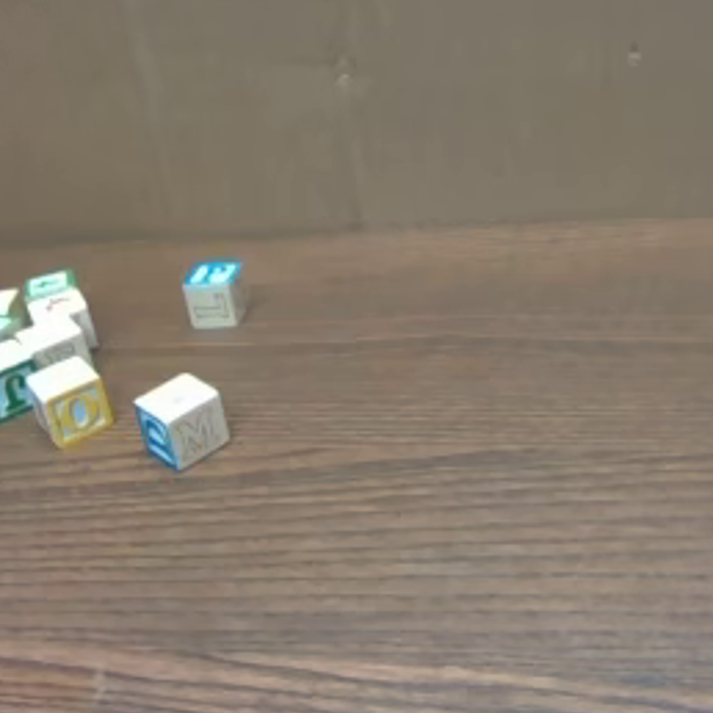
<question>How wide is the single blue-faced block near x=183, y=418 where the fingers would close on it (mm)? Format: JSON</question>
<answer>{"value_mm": 40}</answer>
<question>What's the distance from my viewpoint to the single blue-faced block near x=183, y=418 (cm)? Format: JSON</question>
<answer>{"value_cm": 41.3}</answer>
